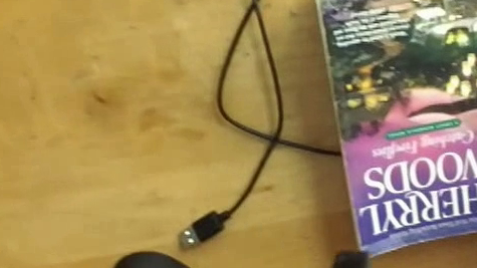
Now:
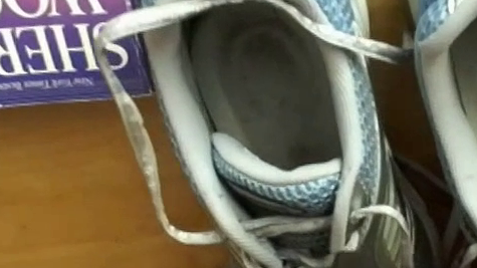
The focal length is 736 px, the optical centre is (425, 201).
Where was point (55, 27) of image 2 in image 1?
[463, 187]
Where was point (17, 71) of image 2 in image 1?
[436, 217]
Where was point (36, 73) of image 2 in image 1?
[447, 217]
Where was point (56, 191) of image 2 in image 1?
out of view
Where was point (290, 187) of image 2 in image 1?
out of view
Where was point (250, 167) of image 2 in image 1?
out of view
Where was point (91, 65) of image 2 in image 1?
out of view
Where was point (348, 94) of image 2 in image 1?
out of view
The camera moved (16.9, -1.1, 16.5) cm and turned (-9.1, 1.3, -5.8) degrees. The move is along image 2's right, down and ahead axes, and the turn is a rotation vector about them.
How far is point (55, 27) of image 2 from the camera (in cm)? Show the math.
Same point in image 1: (463, 187)
Lens distortion: small
Without the rotation = (463, 187) rotated by (9.1, -1.3, 5.8) degrees = (454, 72)
Shift in x = 454 - 55 = 399 px
Pixels from centre = 454 - 425 = 29 px
Depth = (focal length * move right - pixels from centre * move ahead) / shift = (736 * 16.9 - 29 * 16.5) / 399 = (12438.4 - 478.5) / 399 = 11959.9 / 399 = 30.0 cm
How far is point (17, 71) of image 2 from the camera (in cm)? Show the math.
Same point in image 1: (436, 217)
Lens distortion: small
Without the rotation = (436, 217) rotated by (9.1, -1.3, 5.8) degrees = (424, 100)
Shift in x = 424 - 17 = 407 px
Pixels from centre = 424 - 425 = -1 px
Depth = (focal length * move right - pixels from centre * move ahead) / shift = (736 * 16.9 - (-1) * 16.5) / 407 = (12438.4 - (-16.5)) / 407 = 12454.9 / 407 = 30.6 cm
